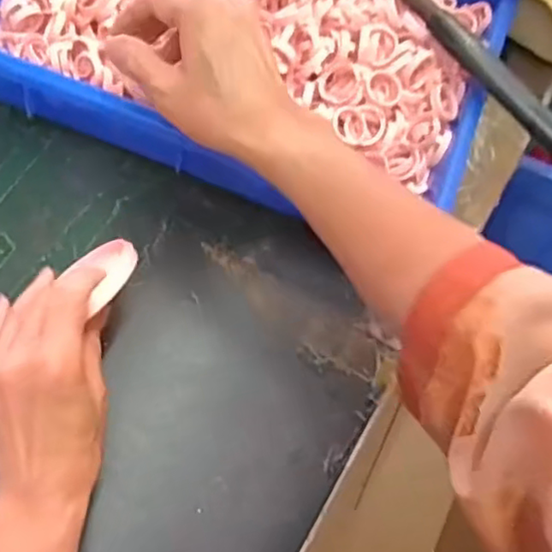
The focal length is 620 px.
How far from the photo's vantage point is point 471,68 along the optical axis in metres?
0.503

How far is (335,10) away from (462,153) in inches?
5.34

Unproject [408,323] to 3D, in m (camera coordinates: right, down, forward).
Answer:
(0.066, 0.029, 0.364)

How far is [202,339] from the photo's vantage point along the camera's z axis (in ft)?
1.442

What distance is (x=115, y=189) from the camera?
473 mm

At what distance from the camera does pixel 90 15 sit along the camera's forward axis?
49.0 centimetres

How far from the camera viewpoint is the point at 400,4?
20.24 inches

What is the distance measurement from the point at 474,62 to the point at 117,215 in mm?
270

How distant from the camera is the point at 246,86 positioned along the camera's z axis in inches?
14.26

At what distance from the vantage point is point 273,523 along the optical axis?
1.315ft

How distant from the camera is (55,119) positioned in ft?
1.559

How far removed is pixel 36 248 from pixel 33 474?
192mm

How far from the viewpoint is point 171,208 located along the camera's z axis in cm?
47.7

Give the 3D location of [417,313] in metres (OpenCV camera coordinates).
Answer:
(0.070, 0.023, 0.362)

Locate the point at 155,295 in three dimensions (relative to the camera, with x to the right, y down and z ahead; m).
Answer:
(-0.091, 0.016, 0.445)

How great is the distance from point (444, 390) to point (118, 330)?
0.210 metres
